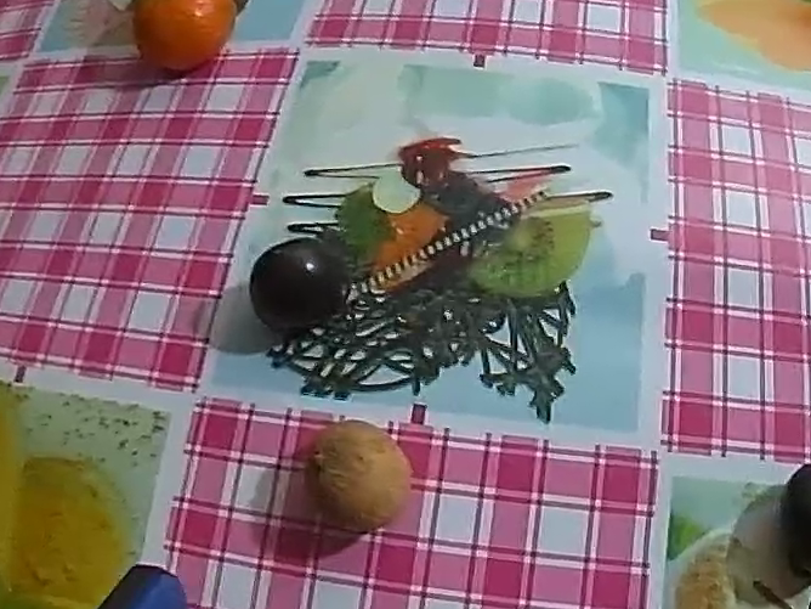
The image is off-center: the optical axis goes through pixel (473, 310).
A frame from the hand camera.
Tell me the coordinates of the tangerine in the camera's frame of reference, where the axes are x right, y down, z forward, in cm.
-10.0, -10.9, 21.2
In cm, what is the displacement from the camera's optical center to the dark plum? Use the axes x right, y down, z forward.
-4.8, -1.7, 18.2
